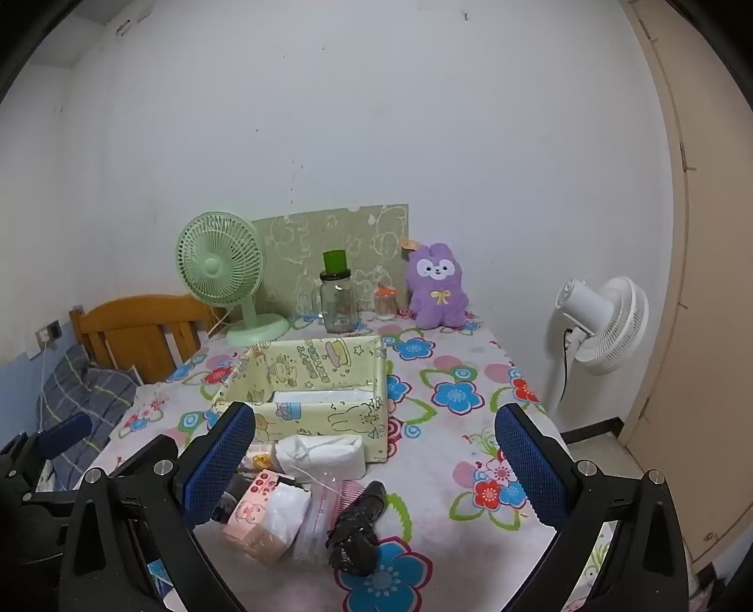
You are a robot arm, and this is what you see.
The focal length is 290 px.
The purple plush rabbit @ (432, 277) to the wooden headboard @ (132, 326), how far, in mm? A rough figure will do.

approximately 1056 mm

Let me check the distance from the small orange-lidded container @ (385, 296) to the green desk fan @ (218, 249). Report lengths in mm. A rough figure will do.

approximately 396 mm

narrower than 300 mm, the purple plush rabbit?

yes

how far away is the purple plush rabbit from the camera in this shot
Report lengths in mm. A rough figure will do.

approximately 657 mm

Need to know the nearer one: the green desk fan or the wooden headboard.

the green desk fan

